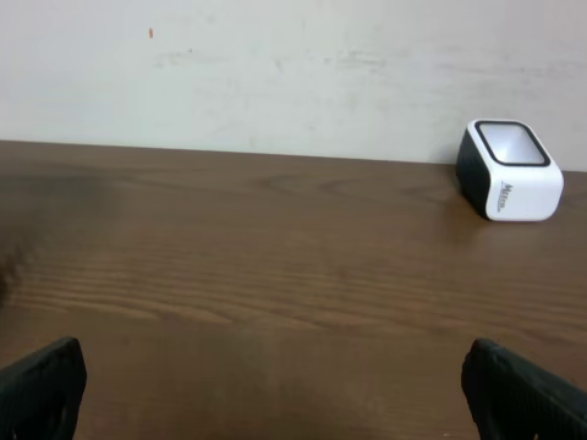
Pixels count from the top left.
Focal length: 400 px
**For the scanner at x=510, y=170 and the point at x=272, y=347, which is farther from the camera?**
Looks like the scanner at x=510, y=170.

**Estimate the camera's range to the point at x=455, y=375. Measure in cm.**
Close to 29.2 cm.

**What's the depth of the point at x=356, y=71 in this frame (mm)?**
About 549 mm from the camera.

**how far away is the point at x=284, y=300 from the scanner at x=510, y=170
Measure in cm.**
Looks like 30.1 cm.

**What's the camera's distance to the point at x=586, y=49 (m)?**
That's 0.537 m.

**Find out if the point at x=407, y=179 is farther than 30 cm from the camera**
yes

